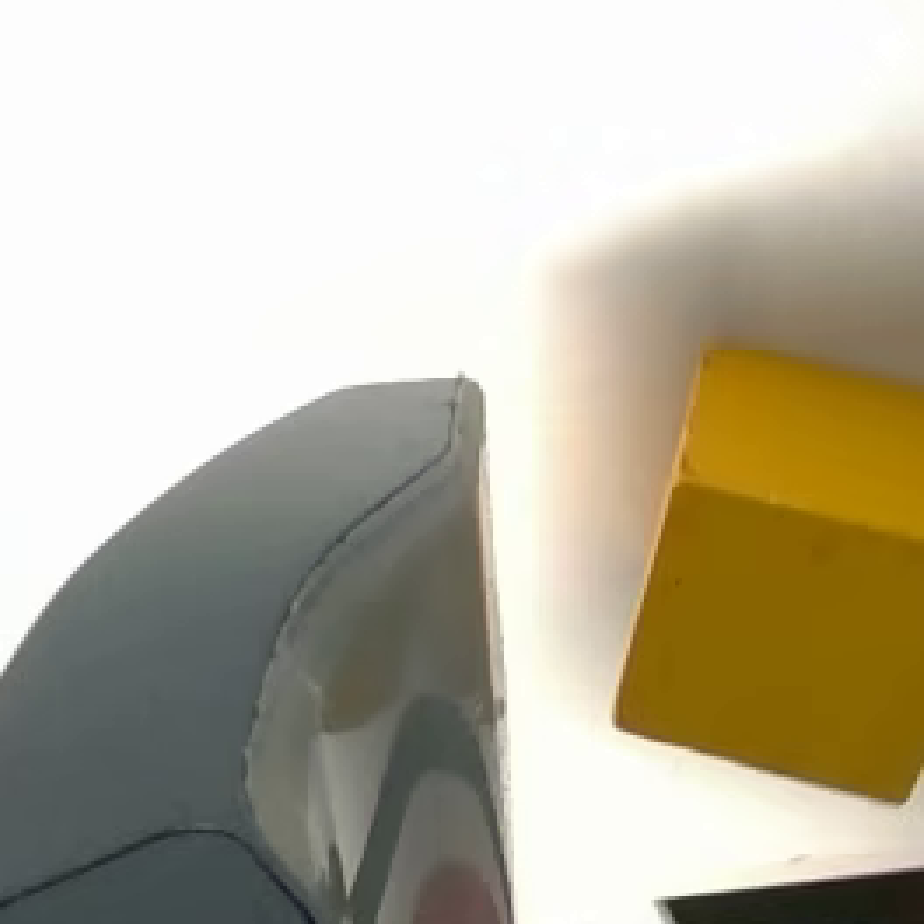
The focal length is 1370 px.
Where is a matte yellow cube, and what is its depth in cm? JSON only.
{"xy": [817, 565], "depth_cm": 16.3}
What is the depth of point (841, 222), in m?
0.180
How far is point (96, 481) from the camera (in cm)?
23.5
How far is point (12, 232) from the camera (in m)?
0.213
